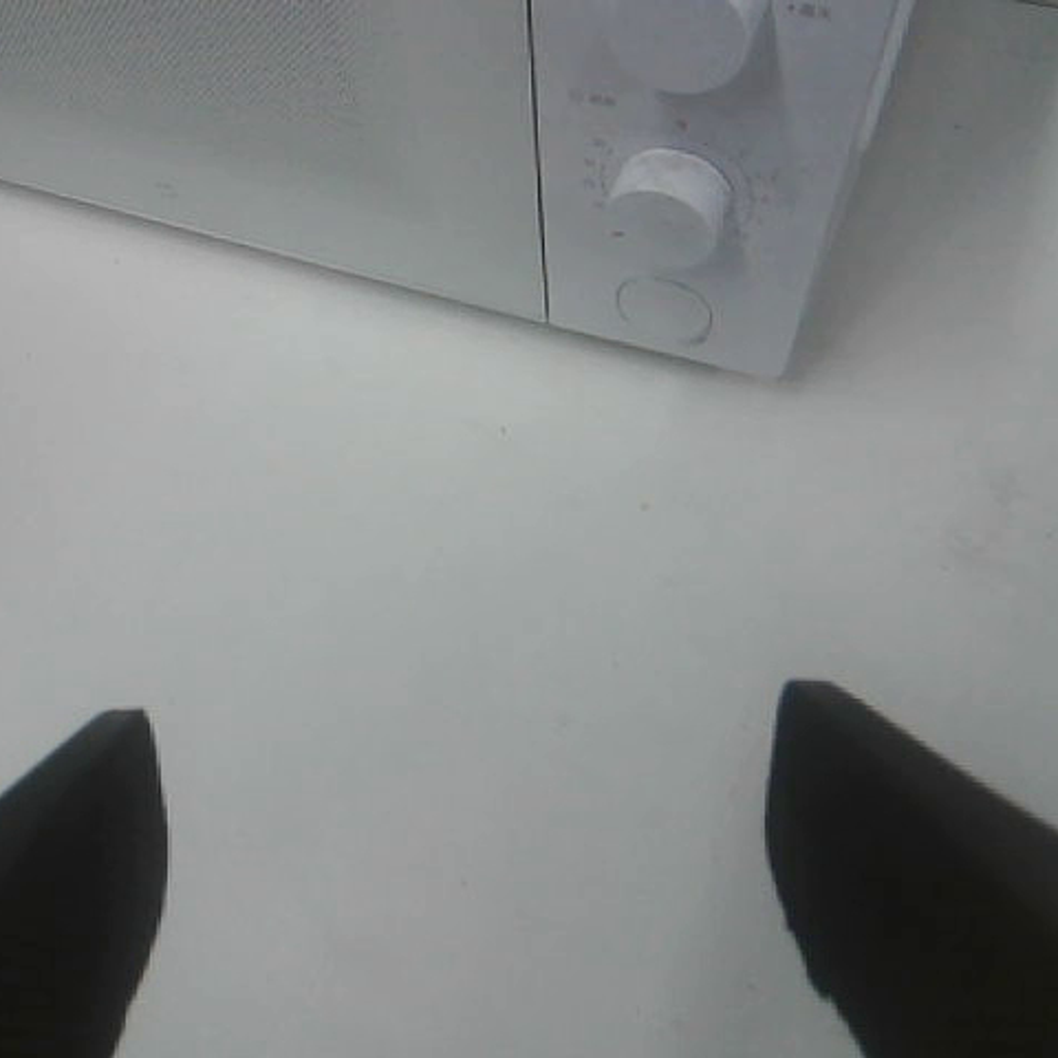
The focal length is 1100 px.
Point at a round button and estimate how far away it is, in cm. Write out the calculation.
Position in the image: (664, 309)
Edges: (620, 314), (710, 314)
Size in the image = 710 - 620 = 90 px
Actual size ~ 3.5 cm
Depth = focal length * actual size / size in the image = 1100 * 3.5 / 90 = 42.8 cm
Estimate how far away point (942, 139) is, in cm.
48.4
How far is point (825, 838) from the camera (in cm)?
9.6
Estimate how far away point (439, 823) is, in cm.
36.7
